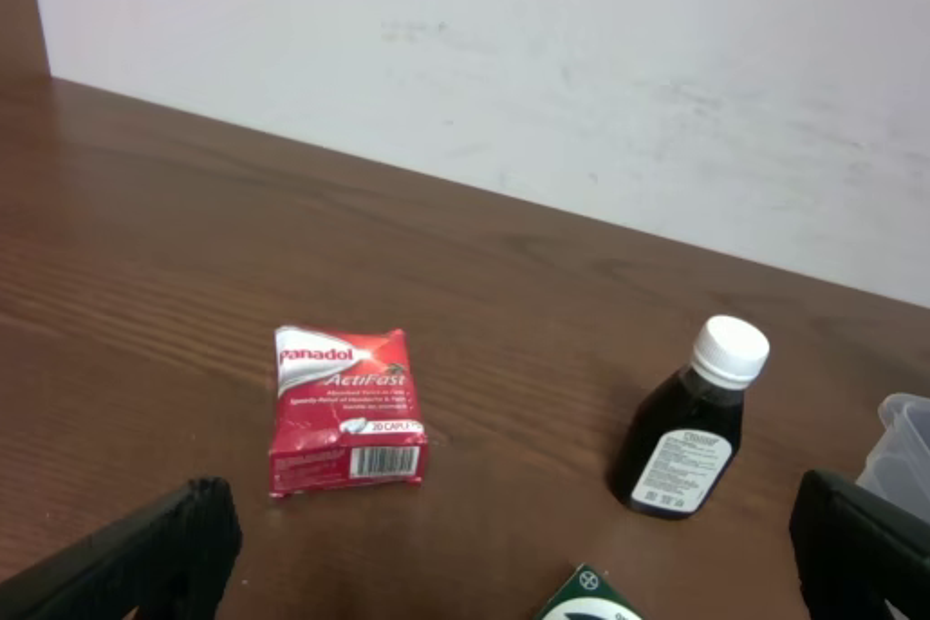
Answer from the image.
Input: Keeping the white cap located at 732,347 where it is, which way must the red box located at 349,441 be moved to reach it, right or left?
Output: Right
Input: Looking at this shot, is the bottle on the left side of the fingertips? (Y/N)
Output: N
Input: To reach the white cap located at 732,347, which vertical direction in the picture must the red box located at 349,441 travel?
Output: Up
